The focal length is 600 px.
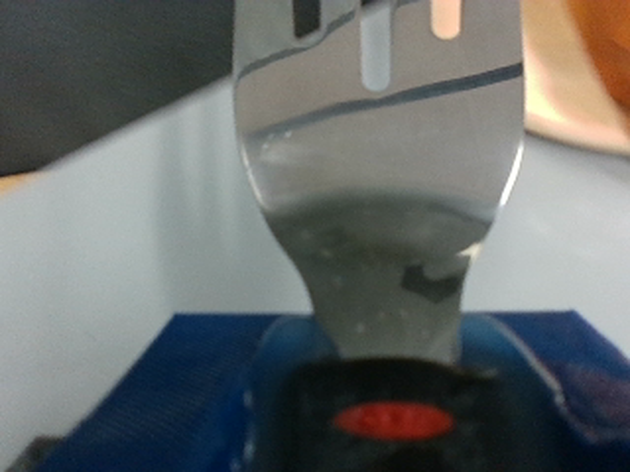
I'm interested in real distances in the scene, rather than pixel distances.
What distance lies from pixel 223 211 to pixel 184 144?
0.027 metres

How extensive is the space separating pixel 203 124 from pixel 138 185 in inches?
1.12

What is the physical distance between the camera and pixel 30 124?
0.430m

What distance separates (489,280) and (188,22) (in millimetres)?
285

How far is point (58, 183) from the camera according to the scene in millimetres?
186

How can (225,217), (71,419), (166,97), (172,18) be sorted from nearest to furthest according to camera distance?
(71,419), (225,217), (172,18), (166,97)

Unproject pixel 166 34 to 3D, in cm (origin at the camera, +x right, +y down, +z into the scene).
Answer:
(-10.1, -12.7, 38.4)

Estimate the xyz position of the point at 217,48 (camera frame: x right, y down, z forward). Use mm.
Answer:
(-72, -125, 404)

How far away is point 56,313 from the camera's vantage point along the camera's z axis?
17.0 centimetres

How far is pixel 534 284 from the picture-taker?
6.79 inches

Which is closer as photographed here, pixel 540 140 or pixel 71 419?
pixel 71 419

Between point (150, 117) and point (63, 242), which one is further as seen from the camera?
point (150, 117)

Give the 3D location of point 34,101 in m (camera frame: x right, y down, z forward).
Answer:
(-0.197, -0.091, 0.411)

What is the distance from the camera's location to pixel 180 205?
7.15 inches

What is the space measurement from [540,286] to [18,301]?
0.148m

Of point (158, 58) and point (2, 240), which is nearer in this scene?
point (2, 240)

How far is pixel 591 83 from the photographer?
0.588ft

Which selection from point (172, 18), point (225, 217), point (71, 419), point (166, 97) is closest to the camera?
point (71, 419)

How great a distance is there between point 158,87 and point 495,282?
0.325m

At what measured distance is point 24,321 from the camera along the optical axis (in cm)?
17.0

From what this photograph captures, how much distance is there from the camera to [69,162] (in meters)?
0.189

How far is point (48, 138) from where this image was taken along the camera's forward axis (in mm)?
448

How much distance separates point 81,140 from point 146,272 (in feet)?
1.066
